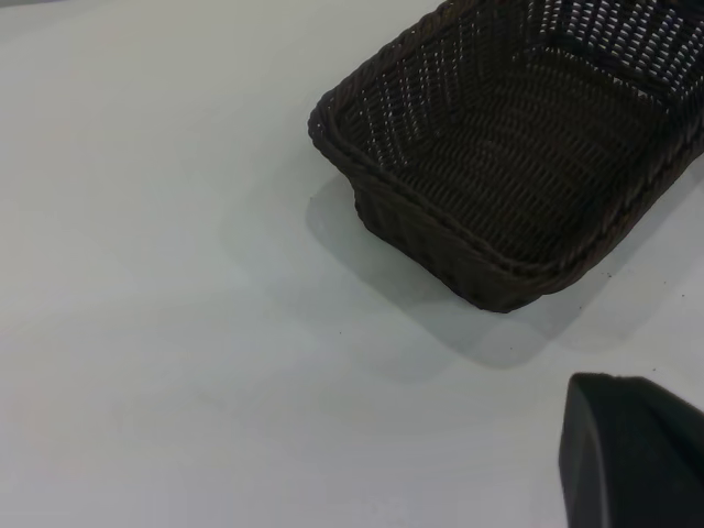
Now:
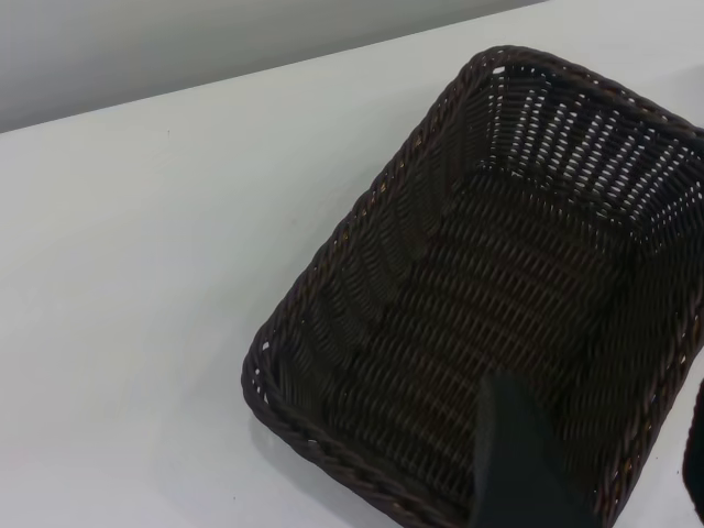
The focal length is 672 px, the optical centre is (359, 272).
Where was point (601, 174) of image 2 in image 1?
[644, 50]
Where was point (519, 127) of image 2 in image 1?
[576, 6]
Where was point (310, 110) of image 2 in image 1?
out of view
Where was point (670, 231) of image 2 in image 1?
[702, 95]
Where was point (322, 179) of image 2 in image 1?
hidden
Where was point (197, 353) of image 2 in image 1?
[265, 154]
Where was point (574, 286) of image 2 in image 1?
[608, 136]
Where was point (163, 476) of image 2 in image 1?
[222, 234]
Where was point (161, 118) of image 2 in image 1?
out of view
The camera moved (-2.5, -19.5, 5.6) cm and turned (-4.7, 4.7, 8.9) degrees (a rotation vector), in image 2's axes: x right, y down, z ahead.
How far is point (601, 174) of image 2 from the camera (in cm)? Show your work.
In image 1: (644, 50)
Lens distortion: small
Corrected for the turn = (644, 50) rotated by (4.7, -4.7, -8.9) degrees = (548, -43)
Parallax in y = -43 - 174 = -217 px
Pixels from centre = -43 - 272 = -315 px
Depth = (focal length × move down - pixels from centre × move ahead) / parallax = (672 × (-19.5) - (-315) × 5.6) / (-217) = (-13104 - (-1764)) / (-217) = -11340 / (-217) = 52.3 cm
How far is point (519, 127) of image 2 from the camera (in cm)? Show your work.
In image 1: (576, 6)
Lens distortion: small
Corrected for the turn = (576, 6) rotated by (4.7, -4.7, -8.9) degrees = (475, -81)
Parallax in y = -81 - 127 = -208 px
Pixels from centre = -81 - 272 = -353 px
Depth = (focal length × move down - pixels from centre × move ahead) / parallax = (672 × (-19.5) - (-353) × 5.6) / (-208) = (-13104 - (-1976.8)) / (-208) = -11127.2 / (-208) = 53.5 cm
